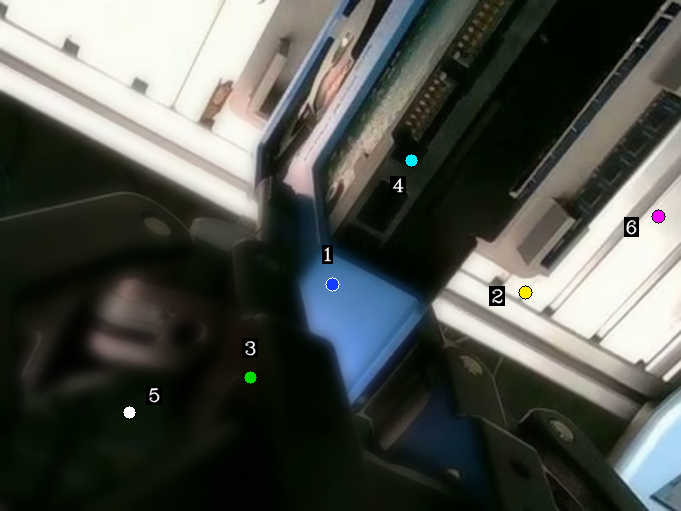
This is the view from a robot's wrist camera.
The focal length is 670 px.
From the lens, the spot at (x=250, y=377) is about 0.089 m away.
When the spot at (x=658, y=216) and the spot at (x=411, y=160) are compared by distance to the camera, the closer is the spot at (x=411, y=160).
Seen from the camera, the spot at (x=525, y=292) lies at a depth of 0.425 m.
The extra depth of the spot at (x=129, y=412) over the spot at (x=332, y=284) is 1.301 m.
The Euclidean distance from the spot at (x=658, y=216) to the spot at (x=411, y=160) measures 0.327 m.
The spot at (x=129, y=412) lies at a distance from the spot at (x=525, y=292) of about 1.209 m.
